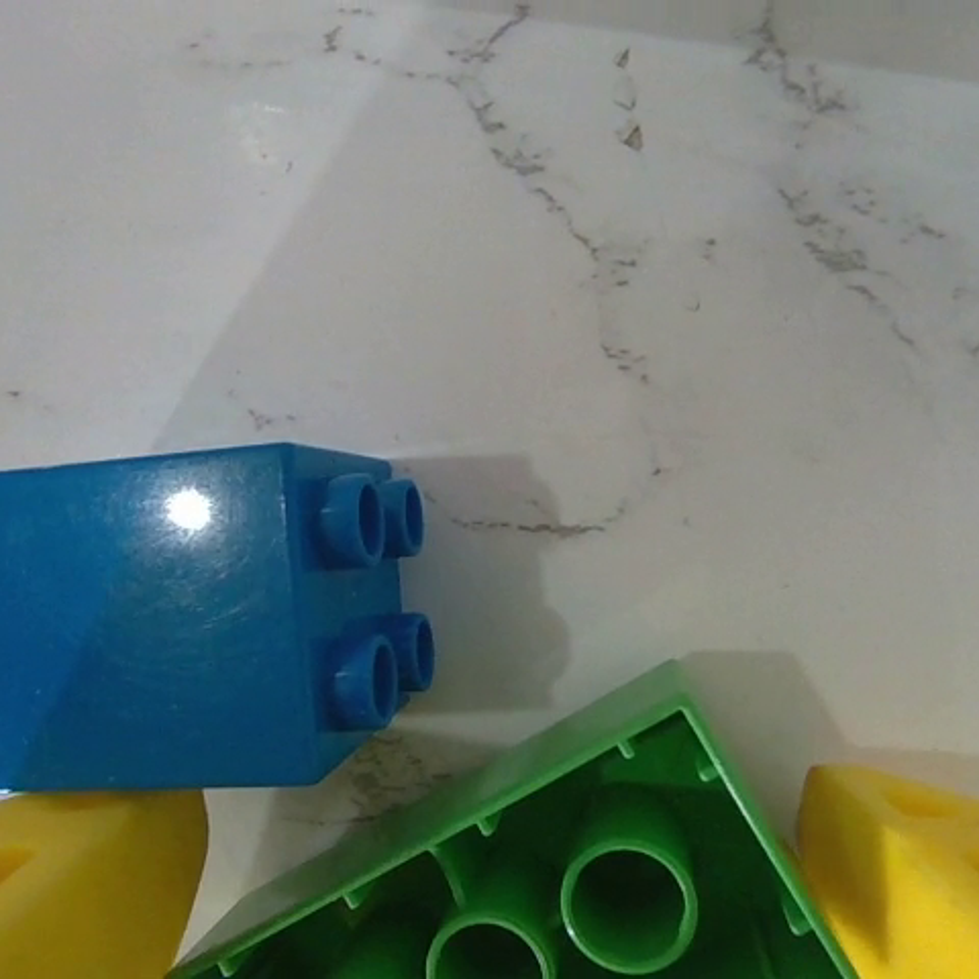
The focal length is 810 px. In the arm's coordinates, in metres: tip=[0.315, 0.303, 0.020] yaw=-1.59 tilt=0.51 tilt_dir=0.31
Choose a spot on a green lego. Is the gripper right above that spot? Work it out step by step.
Green lego: at (486, 888)
Where the gripper would land: (502, 805)
Offset right in the picture: about 0.000 m
Offset up in the picture: about -0.005 m
Picture right, in the arm's axes = (cos(yaw), sin(yaw)) = (cos(-1.59), sin(-1.59)) = (-0.019, -1.000)
Picture up, in the arm's axes = (-sin(yaw), cos(yaw)) = (1.000, -0.019)
Move = offset right * picture right + offset up * picture up = 0.000 * (-0.019, -1.000) + (-0.005) * (1.000, -0.019) = (-0.005, 0.000) m
Goal = tip + move = (0.315, 0.303) + (-0.005, 0.000) = (0.310, 0.303) m
Length of the move = sqrt((-0.005)^2 + 0.000^2) = 0.005 m
Lined up (within 0.02 m)? 0.005 < 0.02, so yes
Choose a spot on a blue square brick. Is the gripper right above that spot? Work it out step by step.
Blue square brick: at (168, 621)
Where the gripper would land: (502, 805)
Offset right in the picture: about -0.027 m
Offset up in the picture: about 0.022 m
Picture right, in the arm's axes = (cos(yaw), sin(yaw)) = (cos(-1.59), sin(-1.59)) = (-0.019, -1.000)
Picture up, in the arm's axes = (-sin(yaw), cos(yaw)) = (1.000, -0.019)
Move = offset right * picture right + offset up * picture up = -0.027 * (-0.019, -1.000) + 0.022 * (1.000, -0.019) = (0.023, 0.027) m
Goal = tip + move = (0.315, 0.303) + (0.023, 0.027) = (0.338, 0.330) m
Length of the move = sqrt(0.023^2 + 0.027^2) = 0.035 m
Lined up (within 0.02 m)? 0.035 >= 0.02, so no
